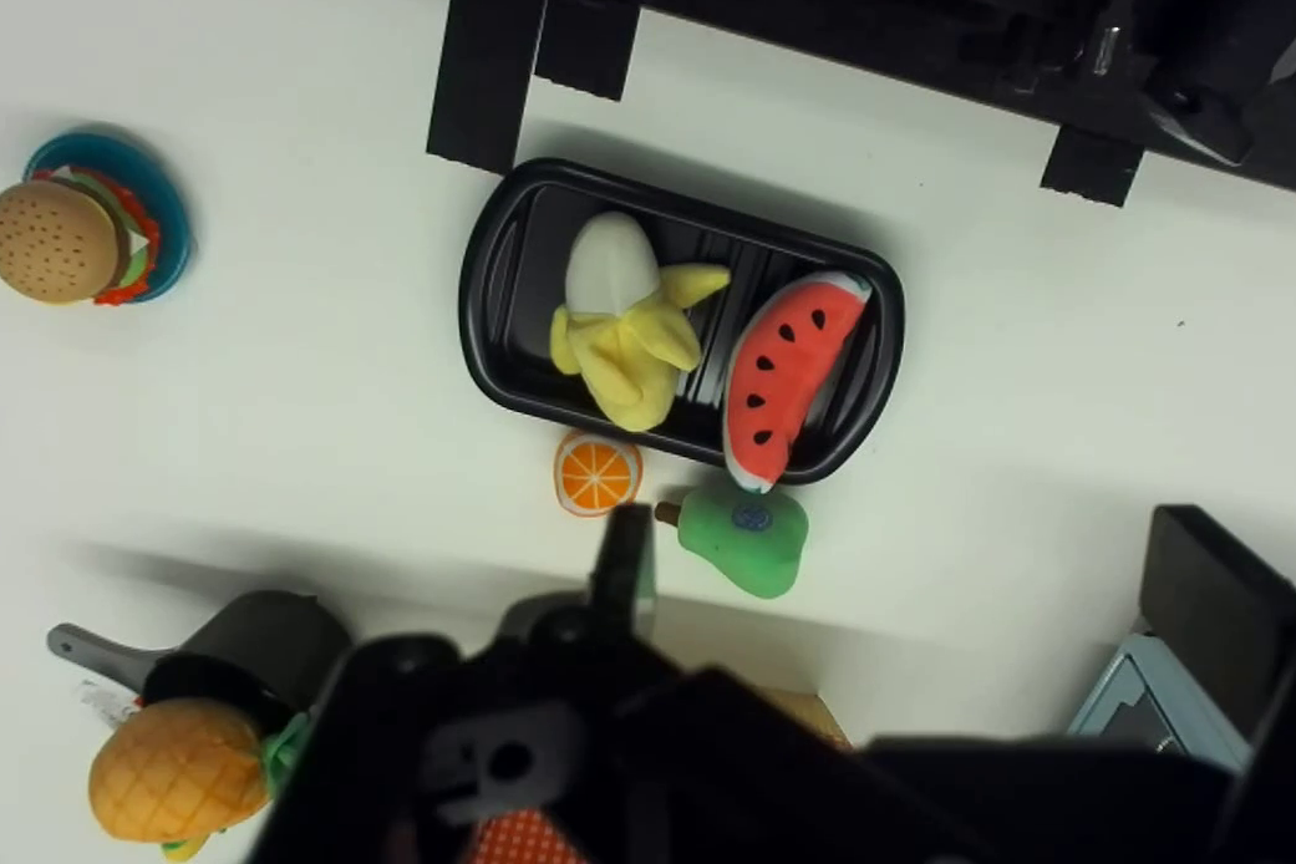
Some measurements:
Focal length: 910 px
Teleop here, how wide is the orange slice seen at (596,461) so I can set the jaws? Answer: 54 millimeters
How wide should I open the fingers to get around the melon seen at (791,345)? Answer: 53 millimeters
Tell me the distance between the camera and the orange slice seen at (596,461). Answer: 557 millimeters
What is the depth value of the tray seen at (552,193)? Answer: 519 millimeters
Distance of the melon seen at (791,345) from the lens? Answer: 515 millimeters
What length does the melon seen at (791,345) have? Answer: 127 millimeters
